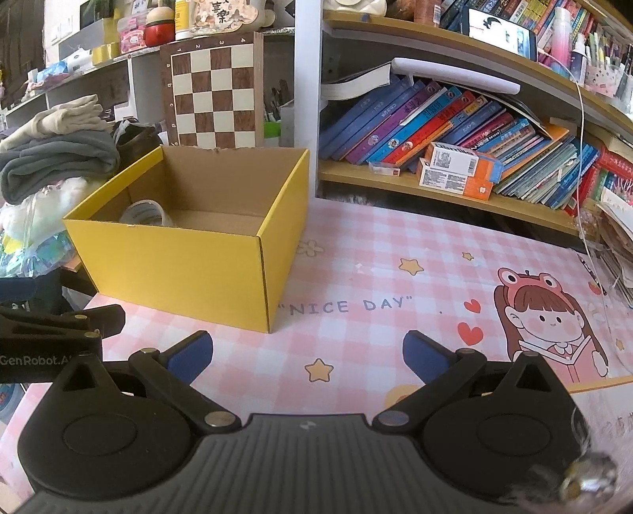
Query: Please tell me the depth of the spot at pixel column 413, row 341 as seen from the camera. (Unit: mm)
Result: 122 mm
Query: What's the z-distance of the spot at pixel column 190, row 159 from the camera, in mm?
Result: 405 mm
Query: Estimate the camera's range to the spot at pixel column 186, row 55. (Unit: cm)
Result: 30.7 cm
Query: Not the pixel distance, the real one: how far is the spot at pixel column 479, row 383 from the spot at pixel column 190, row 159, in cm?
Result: 44.6 cm
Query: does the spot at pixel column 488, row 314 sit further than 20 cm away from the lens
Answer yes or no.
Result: yes
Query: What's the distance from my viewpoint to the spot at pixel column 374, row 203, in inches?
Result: 22.7 in
